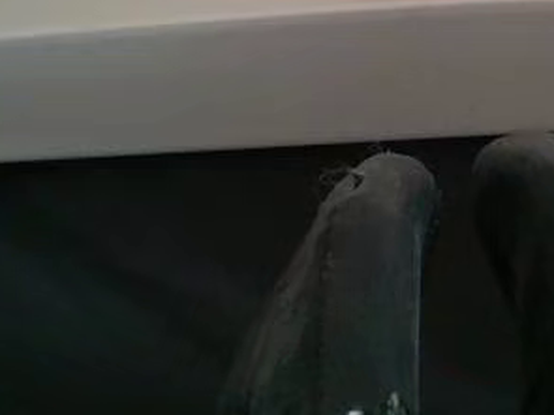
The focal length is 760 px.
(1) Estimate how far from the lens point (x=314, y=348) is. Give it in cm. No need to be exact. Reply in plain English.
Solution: It's 6 centimetres away.
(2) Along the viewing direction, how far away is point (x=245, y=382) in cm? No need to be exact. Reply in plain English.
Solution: Around 7 centimetres.
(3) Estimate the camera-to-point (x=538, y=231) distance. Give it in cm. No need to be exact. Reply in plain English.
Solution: 7 centimetres from the camera.
